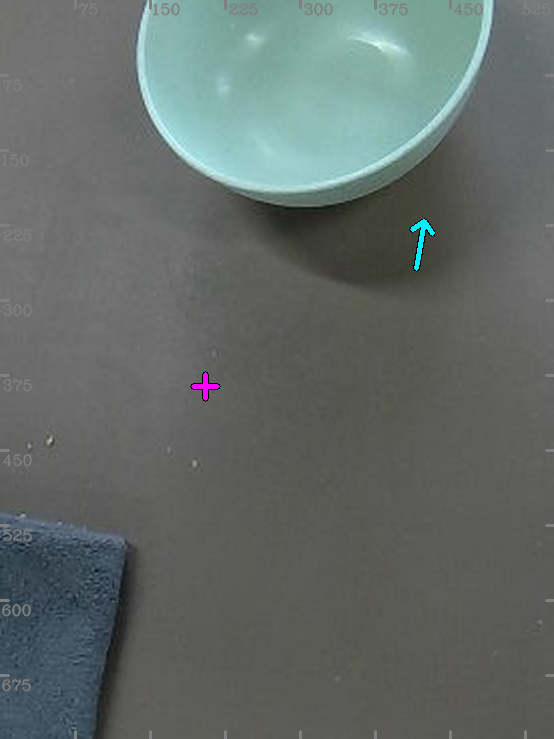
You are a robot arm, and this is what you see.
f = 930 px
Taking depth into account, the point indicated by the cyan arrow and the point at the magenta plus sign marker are 112 millimeters apart.
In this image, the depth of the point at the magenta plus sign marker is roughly 387 millimeters.
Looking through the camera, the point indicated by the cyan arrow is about 379 millimeters away.
